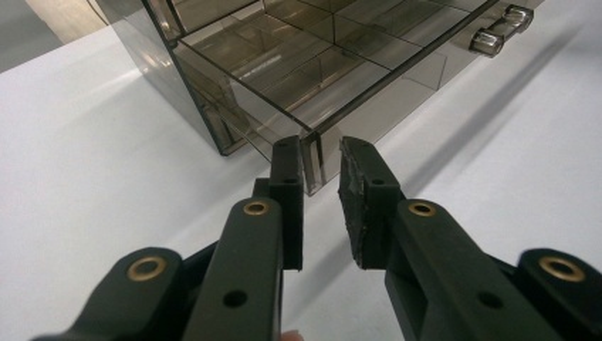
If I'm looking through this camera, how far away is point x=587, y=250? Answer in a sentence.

The depth is 12.8 centimeters.

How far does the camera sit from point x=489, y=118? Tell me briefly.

Maybe 17.8 centimeters.

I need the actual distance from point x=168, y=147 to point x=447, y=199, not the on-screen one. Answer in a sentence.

It comes to 16.7 centimeters.

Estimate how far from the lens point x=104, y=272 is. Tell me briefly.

About 14.9 centimeters.

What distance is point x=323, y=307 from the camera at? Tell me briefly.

Estimated at 12.7 centimeters.

